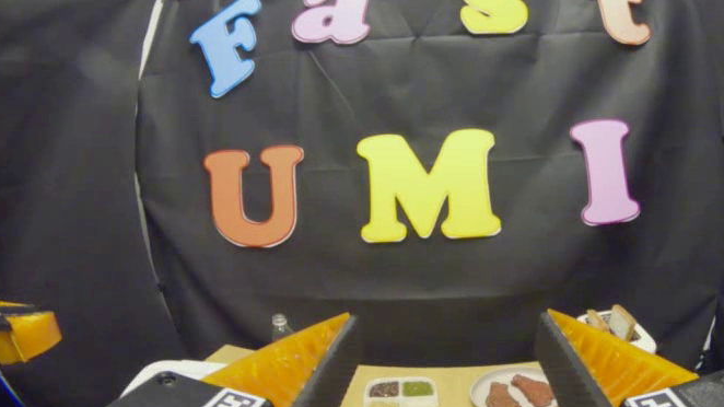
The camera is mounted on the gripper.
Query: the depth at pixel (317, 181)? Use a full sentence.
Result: From the viewpoint of this photo, pixel (317, 181) is 909 millimeters away.
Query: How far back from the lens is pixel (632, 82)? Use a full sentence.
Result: Pixel (632, 82) lies at roughly 709 millimeters from the camera.
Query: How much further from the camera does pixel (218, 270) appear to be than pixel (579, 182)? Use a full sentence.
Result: The additional distance from the camera to pixel (218, 270), beyond pixel (579, 182), is 178 millimeters.
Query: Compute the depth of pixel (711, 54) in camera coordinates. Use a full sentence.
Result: In this image, the depth of pixel (711, 54) is roughly 586 millimeters.
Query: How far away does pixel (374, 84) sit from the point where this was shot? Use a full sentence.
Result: By my estimate, pixel (374, 84) is 886 millimeters from the camera.
